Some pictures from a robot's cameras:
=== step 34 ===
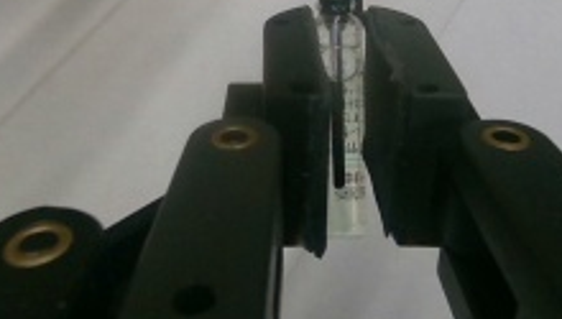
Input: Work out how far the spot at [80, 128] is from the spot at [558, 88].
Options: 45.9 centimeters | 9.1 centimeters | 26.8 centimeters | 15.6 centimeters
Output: 15.6 centimeters
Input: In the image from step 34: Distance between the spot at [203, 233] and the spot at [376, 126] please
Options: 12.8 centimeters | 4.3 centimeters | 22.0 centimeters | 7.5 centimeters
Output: 4.3 centimeters
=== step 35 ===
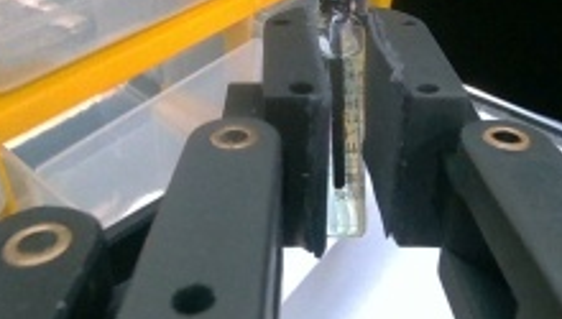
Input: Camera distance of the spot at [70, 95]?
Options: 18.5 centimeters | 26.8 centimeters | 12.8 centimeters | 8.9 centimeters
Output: 18.5 centimeters
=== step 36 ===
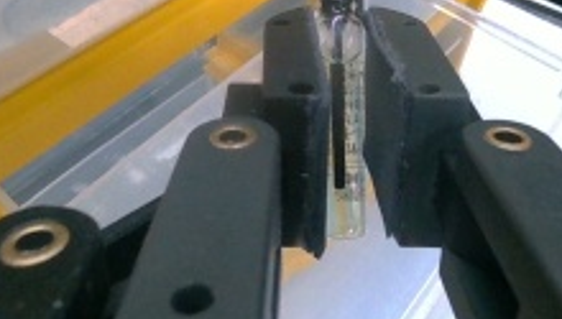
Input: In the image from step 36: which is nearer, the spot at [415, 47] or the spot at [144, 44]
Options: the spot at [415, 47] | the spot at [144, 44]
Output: the spot at [415, 47]
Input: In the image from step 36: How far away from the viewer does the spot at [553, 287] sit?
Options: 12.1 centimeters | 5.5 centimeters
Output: 5.5 centimeters
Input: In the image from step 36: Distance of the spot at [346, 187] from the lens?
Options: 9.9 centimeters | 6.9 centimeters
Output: 9.9 centimeters
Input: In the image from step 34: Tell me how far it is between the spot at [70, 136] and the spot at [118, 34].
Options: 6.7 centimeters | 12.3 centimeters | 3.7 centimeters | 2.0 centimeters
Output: 3.7 centimeters
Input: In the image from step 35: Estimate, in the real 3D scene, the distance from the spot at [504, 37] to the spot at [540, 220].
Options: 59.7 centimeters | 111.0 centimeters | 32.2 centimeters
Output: 111.0 centimeters
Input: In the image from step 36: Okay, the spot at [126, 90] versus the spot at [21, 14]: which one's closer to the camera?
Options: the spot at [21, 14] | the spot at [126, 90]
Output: the spot at [21, 14]
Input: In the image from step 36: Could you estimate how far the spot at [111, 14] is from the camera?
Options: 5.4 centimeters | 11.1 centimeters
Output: 11.1 centimeters
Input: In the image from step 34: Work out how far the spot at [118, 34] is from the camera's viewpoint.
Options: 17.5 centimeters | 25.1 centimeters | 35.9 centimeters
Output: 17.5 centimeters
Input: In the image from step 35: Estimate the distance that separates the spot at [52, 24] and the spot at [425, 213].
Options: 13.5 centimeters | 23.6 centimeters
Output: 13.5 centimeters
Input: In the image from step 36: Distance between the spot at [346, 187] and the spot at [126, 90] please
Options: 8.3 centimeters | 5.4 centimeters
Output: 5.4 centimeters
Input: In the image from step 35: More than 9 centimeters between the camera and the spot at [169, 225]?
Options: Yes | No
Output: No
